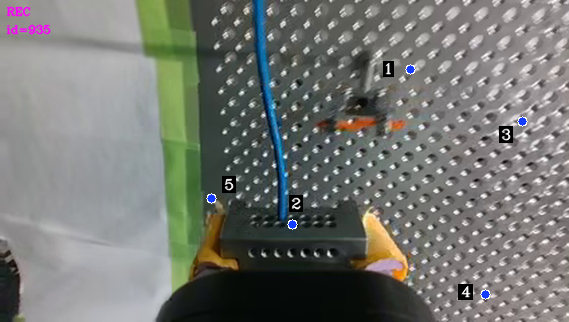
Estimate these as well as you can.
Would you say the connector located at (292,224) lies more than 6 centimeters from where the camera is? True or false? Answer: true
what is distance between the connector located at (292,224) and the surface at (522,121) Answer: Straight line: 28.2 centimeters.
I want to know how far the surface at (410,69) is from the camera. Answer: It's about 32.9 centimeters away.
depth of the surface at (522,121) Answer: The depth is 32.8 centimeters.
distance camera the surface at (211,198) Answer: The depth is 42.8 centimeters.
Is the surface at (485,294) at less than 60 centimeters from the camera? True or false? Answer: true
